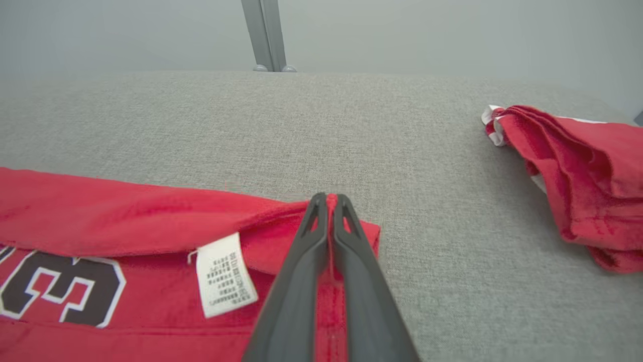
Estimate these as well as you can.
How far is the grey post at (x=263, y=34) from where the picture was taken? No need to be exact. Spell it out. fifty-six centimetres
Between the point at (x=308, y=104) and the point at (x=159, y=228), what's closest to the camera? the point at (x=159, y=228)
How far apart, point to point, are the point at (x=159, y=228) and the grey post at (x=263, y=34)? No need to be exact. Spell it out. fifty-five centimetres
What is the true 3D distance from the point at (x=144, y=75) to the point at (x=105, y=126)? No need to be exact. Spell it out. twelve centimetres
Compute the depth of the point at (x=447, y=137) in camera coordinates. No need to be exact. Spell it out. twenty-two centimetres
